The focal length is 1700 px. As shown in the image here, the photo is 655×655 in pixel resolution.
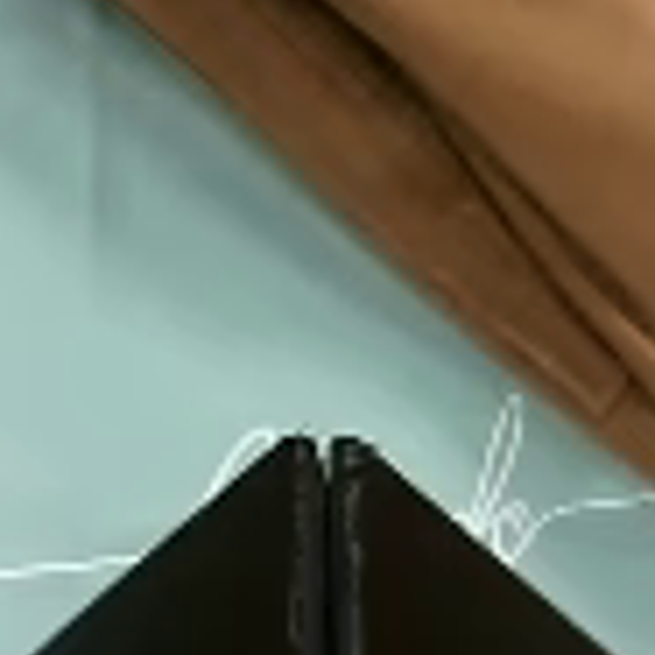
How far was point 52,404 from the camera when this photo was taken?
0.31 metres

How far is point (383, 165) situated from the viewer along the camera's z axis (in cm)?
35.0

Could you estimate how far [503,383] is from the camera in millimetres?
377

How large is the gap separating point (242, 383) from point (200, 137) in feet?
0.16

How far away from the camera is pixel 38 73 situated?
30.9 cm

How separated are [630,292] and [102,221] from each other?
12.0 centimetres

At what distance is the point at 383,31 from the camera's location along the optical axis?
32.8 centimetres

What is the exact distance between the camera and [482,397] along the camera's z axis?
1.223ft

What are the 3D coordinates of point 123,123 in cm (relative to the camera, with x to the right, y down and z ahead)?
(-3.9, -3.9, 32.0)

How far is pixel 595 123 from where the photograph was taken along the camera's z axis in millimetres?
344

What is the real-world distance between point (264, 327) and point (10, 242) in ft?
0.19

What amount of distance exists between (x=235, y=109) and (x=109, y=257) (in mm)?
40

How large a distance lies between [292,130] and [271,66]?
0.044 feet

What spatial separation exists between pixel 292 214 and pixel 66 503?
0.07 metres

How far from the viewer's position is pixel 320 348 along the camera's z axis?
348 mm

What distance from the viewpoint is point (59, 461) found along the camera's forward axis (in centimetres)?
31.5

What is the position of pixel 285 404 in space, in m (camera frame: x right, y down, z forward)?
(-0.009, 0.016, 0.344)

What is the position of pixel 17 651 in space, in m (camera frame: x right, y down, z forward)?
(-0.056, 0.059, 0.312)
